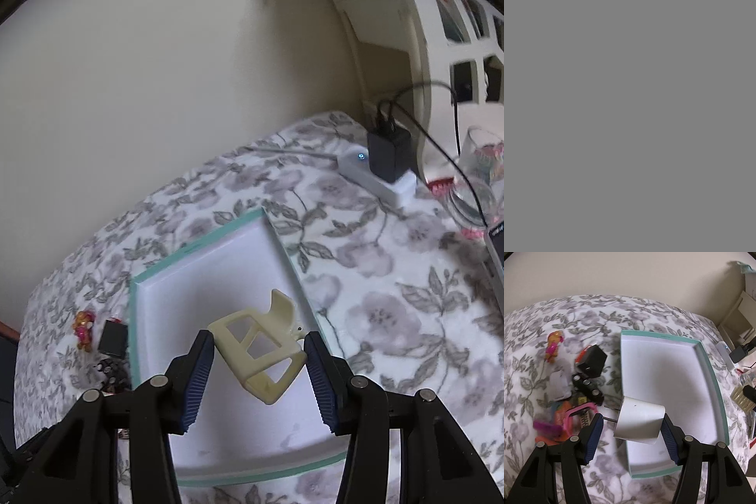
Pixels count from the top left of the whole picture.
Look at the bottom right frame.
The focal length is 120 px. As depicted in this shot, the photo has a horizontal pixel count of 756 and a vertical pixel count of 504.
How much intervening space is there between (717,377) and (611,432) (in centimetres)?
32.3

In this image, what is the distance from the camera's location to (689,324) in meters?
0.380

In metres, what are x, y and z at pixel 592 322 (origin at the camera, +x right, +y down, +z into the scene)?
(-0.105, -0.159, 0.302)

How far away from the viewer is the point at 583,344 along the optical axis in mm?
262

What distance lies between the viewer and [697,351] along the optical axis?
307mm

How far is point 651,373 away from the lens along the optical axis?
249mm

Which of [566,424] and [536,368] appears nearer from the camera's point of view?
[566,424]

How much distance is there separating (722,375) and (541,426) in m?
0.476

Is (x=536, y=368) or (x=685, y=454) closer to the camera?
(x=685, y=454)

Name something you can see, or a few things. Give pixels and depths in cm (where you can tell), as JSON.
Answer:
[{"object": "black toy car", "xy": [588, 387], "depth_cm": 18.5}, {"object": "teal-rimmed white tray", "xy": [713, 375], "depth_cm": 24.8}, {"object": "white plug adapter", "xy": [639, 421], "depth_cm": 10.1}, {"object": "black block", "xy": [591, 363], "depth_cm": 20.0}, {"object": "floral cloth", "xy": [524, 375]}]

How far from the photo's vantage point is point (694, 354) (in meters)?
0.303

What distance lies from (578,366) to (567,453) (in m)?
0.173

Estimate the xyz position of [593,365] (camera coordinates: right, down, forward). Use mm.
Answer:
(-65, -22, 201)

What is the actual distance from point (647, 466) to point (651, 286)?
57.5cm

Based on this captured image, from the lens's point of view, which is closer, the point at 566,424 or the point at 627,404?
the point at 627,404

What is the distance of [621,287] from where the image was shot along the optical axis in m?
0.381

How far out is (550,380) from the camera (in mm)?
162

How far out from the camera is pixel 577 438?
7.0 cm
